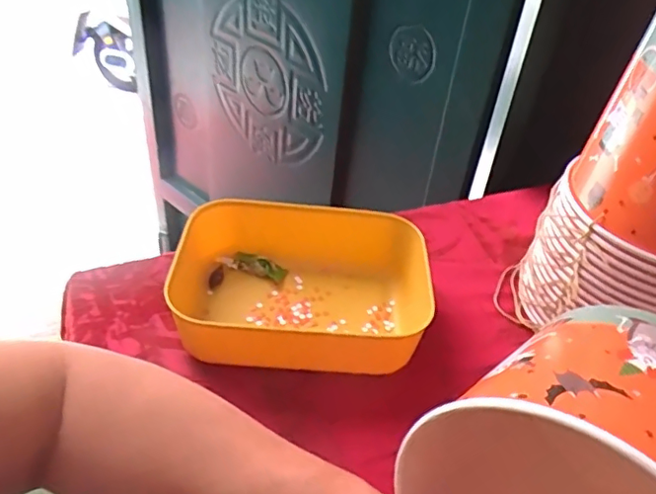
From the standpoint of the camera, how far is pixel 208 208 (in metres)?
0.487

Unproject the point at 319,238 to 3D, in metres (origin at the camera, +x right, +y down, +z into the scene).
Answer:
(-0.008, -0.007, 0.502)

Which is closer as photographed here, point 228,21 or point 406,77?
point 406,77

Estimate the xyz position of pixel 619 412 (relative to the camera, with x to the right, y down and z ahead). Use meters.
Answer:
(0.123, 0.070, 0.237)

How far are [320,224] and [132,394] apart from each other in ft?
0.748

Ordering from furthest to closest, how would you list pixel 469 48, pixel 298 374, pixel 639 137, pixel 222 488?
pixel 469 48 > pixel 298 374 > pixel 639 137 > pixel 222 488

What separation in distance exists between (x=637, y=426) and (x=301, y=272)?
12.84 inches

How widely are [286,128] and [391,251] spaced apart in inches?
18.75

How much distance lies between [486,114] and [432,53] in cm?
10.3

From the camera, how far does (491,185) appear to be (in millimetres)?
716

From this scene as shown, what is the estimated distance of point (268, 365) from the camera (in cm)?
42.1

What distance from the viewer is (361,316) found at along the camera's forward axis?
0.482 metres

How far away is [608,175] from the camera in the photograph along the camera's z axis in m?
0.399

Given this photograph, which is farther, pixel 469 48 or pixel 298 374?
pixel 469 48

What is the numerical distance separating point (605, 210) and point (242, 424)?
28.3cm

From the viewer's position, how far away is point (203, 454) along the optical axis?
308 mm

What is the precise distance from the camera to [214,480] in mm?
304

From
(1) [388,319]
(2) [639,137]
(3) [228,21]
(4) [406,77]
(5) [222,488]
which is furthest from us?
(3) [228,21]

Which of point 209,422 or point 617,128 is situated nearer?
point 209,422

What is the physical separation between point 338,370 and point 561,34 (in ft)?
1.506

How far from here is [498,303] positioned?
19.90 inches

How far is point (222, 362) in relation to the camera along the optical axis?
1.377ft

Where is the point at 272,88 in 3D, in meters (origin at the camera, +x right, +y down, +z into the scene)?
(-0.089, -0.255, 0.917)
